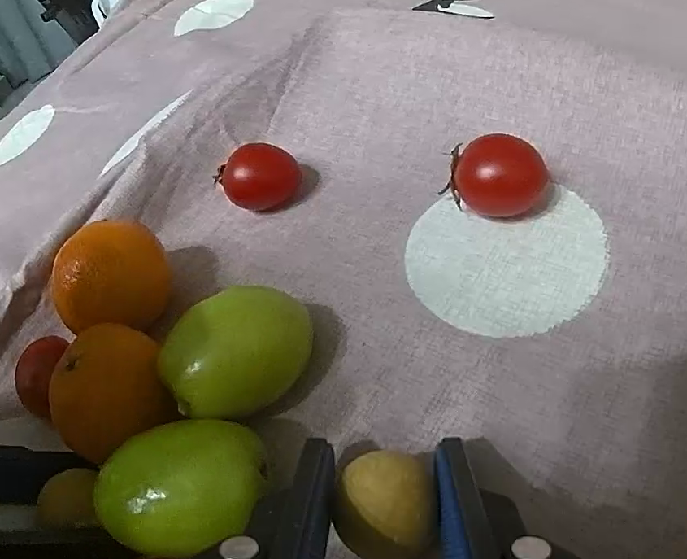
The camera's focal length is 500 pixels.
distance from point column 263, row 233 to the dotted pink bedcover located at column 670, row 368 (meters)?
0.151m
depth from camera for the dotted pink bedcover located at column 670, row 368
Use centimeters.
11.5cm
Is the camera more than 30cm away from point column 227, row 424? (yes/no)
no
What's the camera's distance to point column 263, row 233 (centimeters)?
19.4cm
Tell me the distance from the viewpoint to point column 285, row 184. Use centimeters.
19.1cm
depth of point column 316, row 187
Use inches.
8.0in
